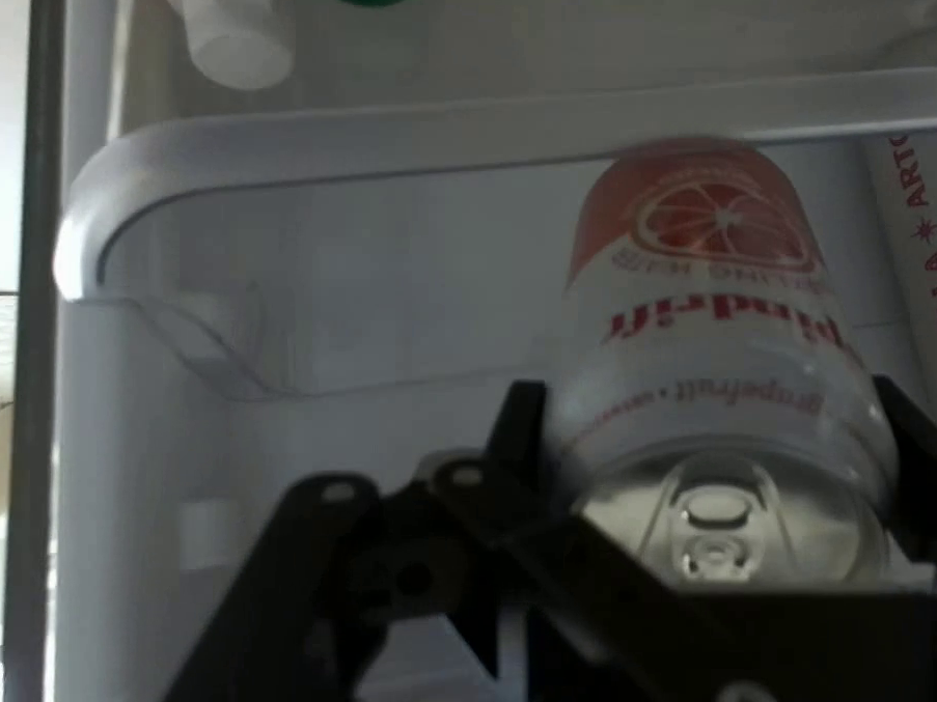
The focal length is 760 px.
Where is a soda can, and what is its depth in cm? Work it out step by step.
Pixel: (715, 354)
Endpoints: (554, 362), (861, 362)
Span in pixels = 861 - 554 = 307 px
Real span: about 5.7 cm
Depth = focal length * real span / span in pixels = 760 * 5.7 / 307 = 14.1 cm
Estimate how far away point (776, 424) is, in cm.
12.5
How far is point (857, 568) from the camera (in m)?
0.130
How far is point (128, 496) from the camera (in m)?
0.188
